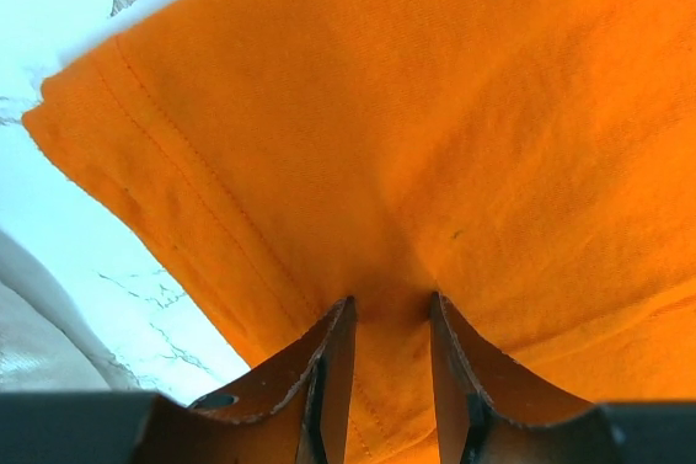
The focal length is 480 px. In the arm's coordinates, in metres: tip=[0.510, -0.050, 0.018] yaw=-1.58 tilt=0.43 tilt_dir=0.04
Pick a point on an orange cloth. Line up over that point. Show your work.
Orange cloth: at (534, 134)
Going straight down, the gripper lands at: (390, 307)
Offset right in the image ≈ 0.038 m
Offset up in the image ≈ 0.053 m
Image right, in the arm's axes = (cos(yaw), sin(yaw)) = (cos(-1.58), sin(-1.58)) = (-0.009, -1.000)
Image up, in the arm's axes = (-sin(yaw), cos(yaw)) = (1.000, -0.009)
Move = offset right × image right + offset up × image up = 0.038 × (-0.009, -1.000) + 0.053 × (1.000, -0.009) = (0.053, -0.038) m
New position = tip + move = (0.510, -0.050) + (0.053, -0.038) = (0.563, -0.088) m
Distance to move = √(0.053² + (-0.038)²) = 0.065 m
Lined up already (within 0.02 m)? 0.065 ≥ 0.02, so no
